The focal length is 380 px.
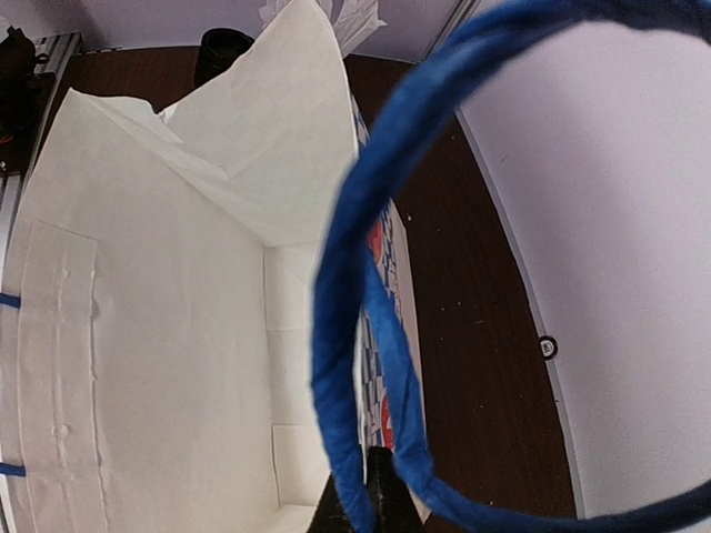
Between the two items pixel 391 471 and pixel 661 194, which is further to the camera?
pixel 661 194

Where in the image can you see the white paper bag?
[157, 334]

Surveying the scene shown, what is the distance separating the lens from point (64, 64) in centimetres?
43.0

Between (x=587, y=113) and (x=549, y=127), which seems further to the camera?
(x=549, y=127)

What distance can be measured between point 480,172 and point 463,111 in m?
0.159

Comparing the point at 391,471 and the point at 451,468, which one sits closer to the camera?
the point at 391,471

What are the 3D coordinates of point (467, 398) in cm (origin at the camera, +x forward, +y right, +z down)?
(45.4, 13.7, 17.3)

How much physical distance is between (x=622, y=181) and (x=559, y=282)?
7.37 inches

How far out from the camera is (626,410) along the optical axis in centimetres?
41.5

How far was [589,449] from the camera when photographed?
0.466 metres

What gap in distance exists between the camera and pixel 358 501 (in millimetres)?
66

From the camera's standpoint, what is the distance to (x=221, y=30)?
44.1 centimetres

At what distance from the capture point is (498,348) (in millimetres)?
499

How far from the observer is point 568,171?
0.495 metres

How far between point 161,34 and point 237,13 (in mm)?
147

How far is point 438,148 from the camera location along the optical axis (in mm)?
610

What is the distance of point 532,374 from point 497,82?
1.650 ft

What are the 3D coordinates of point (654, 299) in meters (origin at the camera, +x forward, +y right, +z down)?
(0.382, 0.379, 0.045)
